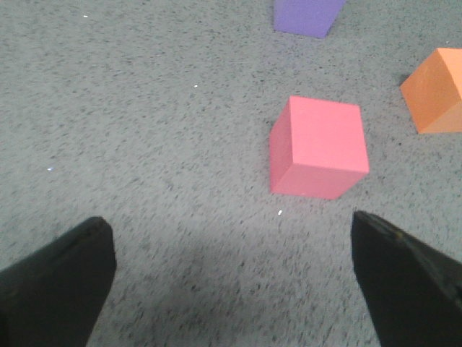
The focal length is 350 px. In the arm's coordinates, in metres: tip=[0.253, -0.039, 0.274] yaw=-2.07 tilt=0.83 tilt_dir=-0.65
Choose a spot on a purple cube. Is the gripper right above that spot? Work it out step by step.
Purple cube: at (304, 17)
Going straight down, the gripper lands at: (185, 300)
Error right in the image ≈ 0.101 m
Error up in the image ≈ 0.280 m
Image right, in the arm's axes = (cos(yaw), sin(yaw)) = (cos(-2.07), sin(-2.07)) = (-0.479, -0.878)
Image up, in the arm's axes = (-sin(yaw), cos(yaw)) = (0.878, -0.479)
Move = error right × image right + error up × image up = 0.101 × (-0.479, -0.878) + 0.280 × (0.878, -0.479) = (0.197, -0.223) m
Goal = tip + move = (0.253, -0.039) + (0.197, -0.223) = (0.450, -0.262) m
Length of the move = √(0.197² + (-0.223)²) = 0.298 m
Lined up (within 0.02 m)? 0.298 ≥ 0.02, so no
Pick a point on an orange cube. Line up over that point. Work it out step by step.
Orange cube: at (432, 90)
Going straight down, the gripper lands at: (185, 300)
Error right in the image ≈ 0.222 m
Error up in the image ≈ 0.197 m
Image right, in the arm's axes = (cos(yaw), sin(yaw)) = (cos(-2.07), sin(-2.07)) = (-0.479, -0.878)
Image up, in the arm's axes = (-sin(yaw), cos(yaw)) = (0.878, -0.479)
Move = error right × image right + error up × image up = 0.222 × (-0.479, -0.878) + 0.197 × (0.878, -0.479) = (0.067, -0.289) m
Goal = tip + move = (0.253, -0.039) + (0.067, -0.289) = (0.320, -0.328) m
Length of the move = √(0.067² + (-0.289)²) = 0.297 m
Lined up to begin with (within 0.02 m)? 0.297 ≥ 0.02, so no
